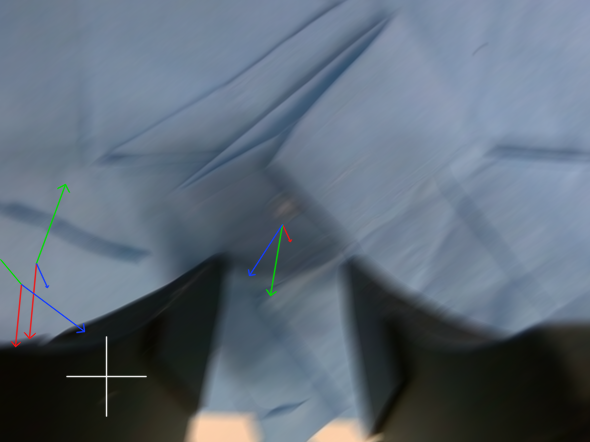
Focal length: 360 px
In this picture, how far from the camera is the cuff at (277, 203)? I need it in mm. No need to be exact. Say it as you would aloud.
One hundred forty-four millimetres

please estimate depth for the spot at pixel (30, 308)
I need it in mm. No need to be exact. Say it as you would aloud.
One hundred seventy millimetres

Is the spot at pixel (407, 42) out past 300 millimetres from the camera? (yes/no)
No

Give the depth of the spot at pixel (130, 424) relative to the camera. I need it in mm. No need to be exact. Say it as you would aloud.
Seventy-two millimetres

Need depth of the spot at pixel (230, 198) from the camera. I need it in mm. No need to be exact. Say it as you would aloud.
One hundred forty-two millimetres

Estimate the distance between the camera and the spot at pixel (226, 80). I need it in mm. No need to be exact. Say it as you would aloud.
One hundred thirty-seven millimetres

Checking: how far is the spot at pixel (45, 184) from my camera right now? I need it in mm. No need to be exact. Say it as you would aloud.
One hundred forty-six millimetres

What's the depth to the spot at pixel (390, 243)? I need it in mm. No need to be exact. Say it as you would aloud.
One hundred sixty-one millimetres

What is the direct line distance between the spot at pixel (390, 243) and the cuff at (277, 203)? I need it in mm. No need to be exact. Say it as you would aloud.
Fifty-five millimetres

